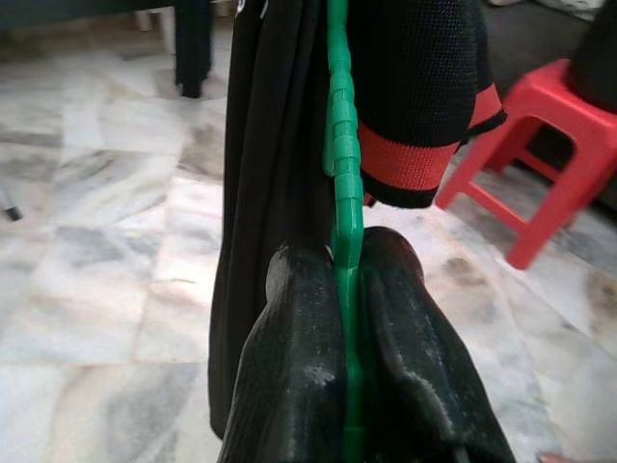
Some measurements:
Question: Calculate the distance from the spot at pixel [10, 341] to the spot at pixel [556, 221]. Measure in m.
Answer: ~1.298 m

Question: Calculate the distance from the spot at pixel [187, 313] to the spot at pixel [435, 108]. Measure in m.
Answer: ~0.846 m

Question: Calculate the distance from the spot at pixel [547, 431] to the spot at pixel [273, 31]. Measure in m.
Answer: ~0.996 m

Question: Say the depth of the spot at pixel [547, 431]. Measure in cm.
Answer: ~81.9 cm

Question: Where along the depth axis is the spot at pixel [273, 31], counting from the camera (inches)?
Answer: ~4.1 in

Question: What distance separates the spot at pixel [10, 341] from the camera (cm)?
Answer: ~77.6 cm

